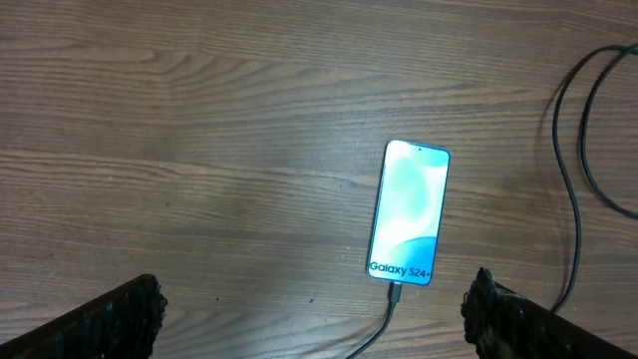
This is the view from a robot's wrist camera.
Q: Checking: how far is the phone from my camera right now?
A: about 0.368 meters
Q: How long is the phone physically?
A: about 0.156 meters
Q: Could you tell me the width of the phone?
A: about 0.075 meters
